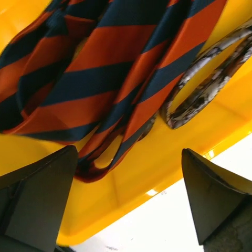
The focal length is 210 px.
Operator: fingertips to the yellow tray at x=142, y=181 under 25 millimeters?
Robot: no
